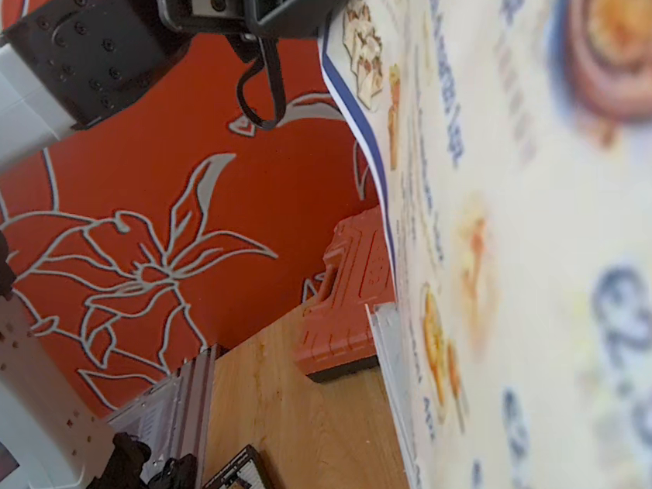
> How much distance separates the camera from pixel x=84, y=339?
approx. 90.1 centimetres
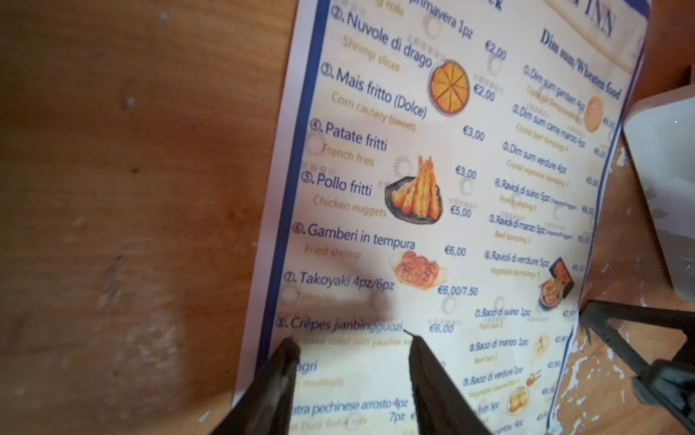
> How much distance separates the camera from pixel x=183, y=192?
approx. 7.4 centimetres
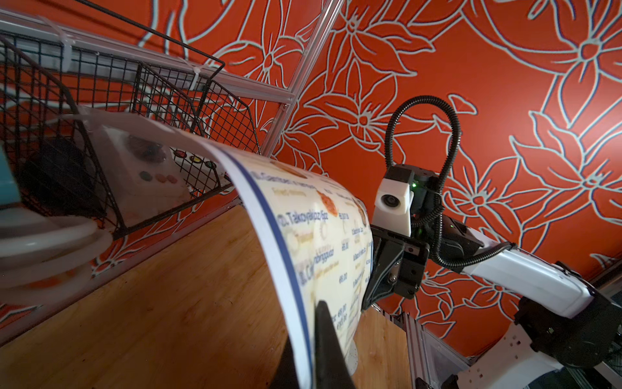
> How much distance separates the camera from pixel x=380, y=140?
approx. 68.1 centimetres
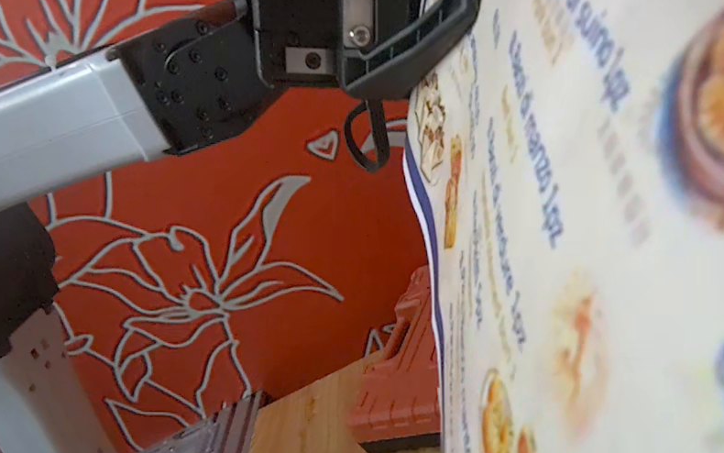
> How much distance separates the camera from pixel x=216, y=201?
approx. 82.7 centimetres
